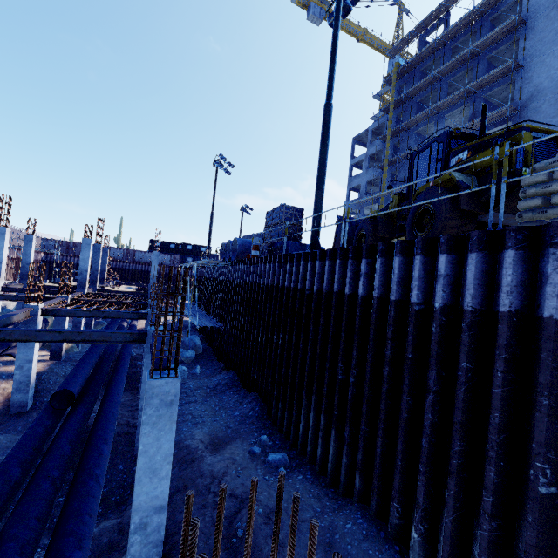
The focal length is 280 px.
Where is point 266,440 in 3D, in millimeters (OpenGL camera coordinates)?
(-407, -5213, -8992)

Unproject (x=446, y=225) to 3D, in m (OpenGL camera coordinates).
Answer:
(4.20, 1.34, -6.98)

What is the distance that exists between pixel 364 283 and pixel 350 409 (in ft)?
9.81

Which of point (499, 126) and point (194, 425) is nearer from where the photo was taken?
point (194, 425)

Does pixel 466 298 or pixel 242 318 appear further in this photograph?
pixel 242 318

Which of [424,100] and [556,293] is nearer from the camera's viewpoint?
[556,293]

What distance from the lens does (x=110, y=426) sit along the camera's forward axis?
8609 millimetres

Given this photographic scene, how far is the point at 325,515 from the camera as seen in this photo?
592 centimetres

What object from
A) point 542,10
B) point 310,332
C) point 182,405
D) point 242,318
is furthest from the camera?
point 542,10

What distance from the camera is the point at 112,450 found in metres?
10.0

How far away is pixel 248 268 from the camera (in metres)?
14.4

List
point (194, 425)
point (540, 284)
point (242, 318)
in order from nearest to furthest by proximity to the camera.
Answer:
point (540, 284)
point (194, 425)
point (242, 318)

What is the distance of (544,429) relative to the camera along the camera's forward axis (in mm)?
3457

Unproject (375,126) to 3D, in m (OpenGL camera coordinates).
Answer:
(14.48, 22.87, -41.94)

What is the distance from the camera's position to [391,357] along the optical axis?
5.70 meters

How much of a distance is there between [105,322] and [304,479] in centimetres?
2905

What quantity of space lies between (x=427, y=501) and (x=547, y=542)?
1.65 meters

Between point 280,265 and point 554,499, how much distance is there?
9.01m

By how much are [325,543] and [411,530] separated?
5.26ft

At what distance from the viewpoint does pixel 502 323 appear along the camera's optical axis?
3.97m

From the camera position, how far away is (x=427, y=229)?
25.0 ft

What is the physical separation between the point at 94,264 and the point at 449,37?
4486 centimetres

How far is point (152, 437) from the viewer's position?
526 cm
